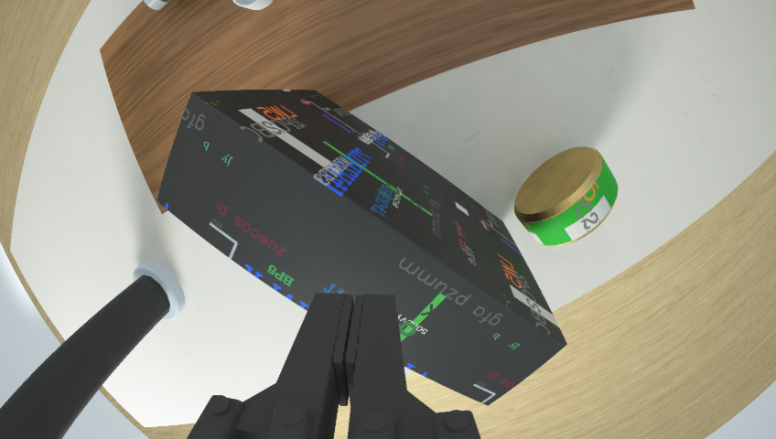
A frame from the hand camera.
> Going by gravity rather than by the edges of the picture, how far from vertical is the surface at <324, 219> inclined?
90 degrees
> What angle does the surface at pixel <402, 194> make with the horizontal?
90 degrees
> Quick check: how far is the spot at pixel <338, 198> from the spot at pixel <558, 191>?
166 millimetres
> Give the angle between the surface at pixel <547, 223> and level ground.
41 degrees
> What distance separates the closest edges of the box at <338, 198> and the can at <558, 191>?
14 millimetres
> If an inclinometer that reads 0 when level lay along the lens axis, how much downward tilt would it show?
68 degrees
